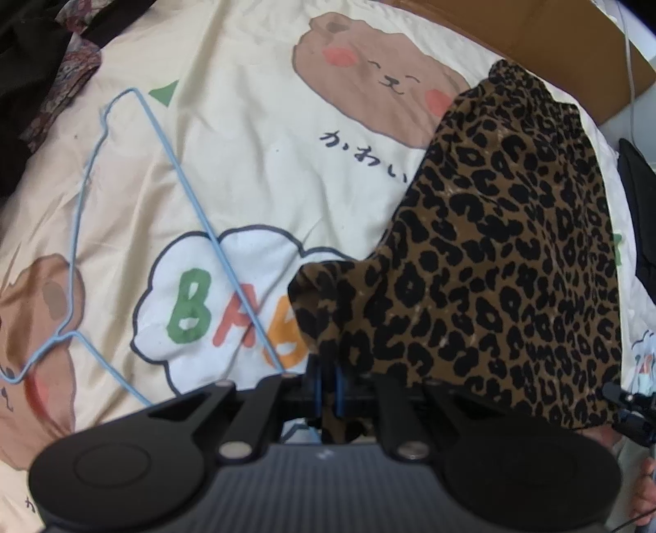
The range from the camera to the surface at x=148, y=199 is 18.7 cm.
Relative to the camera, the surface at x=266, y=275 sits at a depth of 19.6 cm.
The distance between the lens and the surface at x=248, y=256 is 19.6 cm.
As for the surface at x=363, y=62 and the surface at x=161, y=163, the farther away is the surface at x=363, y=62.
